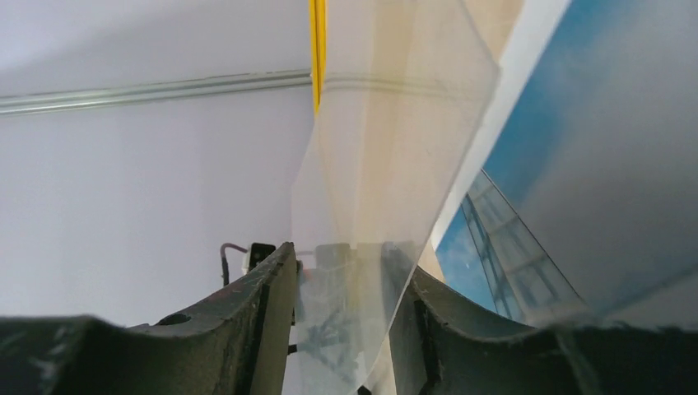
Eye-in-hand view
Operator: Is the surface at 263,343 less than 190 millimetres from the camera? Yes or no?
Robot: yes
Operator: Please compute the straight-line distance between the surface at 578,145 and the surface at 90,155. (in millimeters) Leave out the unit.
Robot: 932
Operator: I want the one farther from the camera, the surface at 578,145 or the surface at 90,155.
Robot: surface at 90,155
Operator: From where this photo was taken, how far away is the surface at 62,66? (in millimeters) Leave out the unit.
Robot: 681
Operator: Check whether the surface at 605,94 lies at a greater depth than the surface at 39,39. Yes or no?
Robot: no
Operator: From this vantage point, how far off is the surface at 234,30? (in millimeters) Leave out the unit.
Robot: 650
Operator: If you stretched a string from the surface at 263,343 straight to the surface at 39,39, how long would it be? (in millimeters) Leave out the unit.
Robot: 791
